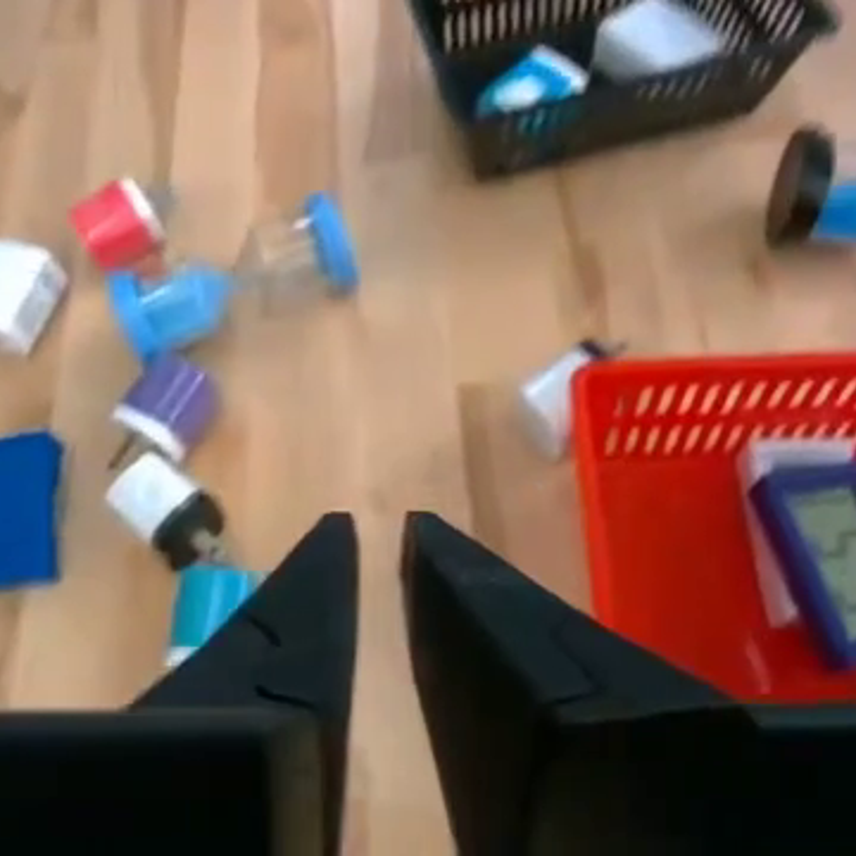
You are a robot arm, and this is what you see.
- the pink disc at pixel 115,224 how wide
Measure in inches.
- About 1.5 inches
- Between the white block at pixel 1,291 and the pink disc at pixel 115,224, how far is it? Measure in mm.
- About 59 millimeters
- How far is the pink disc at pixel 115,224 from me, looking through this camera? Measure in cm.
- About 35.4 centimeters
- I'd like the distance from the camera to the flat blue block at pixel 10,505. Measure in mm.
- About 309 millimeters
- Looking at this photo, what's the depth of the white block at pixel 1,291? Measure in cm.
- About 34.5 centimeters
